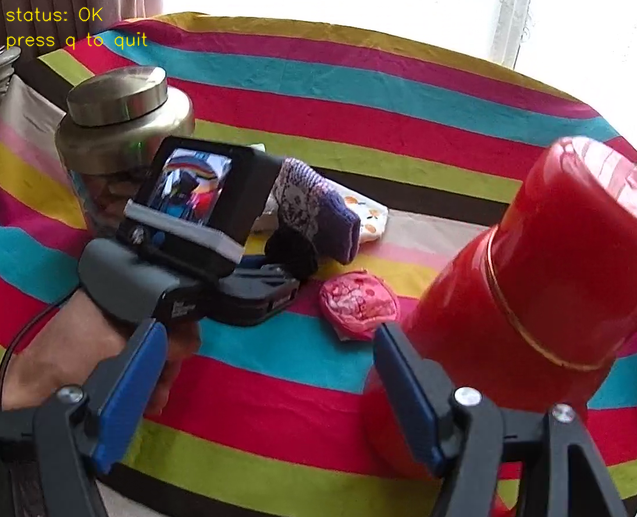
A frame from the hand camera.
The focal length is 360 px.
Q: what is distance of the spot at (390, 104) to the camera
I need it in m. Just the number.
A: 0.474
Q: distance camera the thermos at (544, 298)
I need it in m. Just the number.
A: 0.119
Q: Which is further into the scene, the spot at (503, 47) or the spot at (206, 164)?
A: spot at (503, 47)
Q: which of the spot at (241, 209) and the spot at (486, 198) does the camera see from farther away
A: spot at (486, 198)
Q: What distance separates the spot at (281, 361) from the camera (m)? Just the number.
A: 0.285
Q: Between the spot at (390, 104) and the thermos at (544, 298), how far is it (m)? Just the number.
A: 0.426
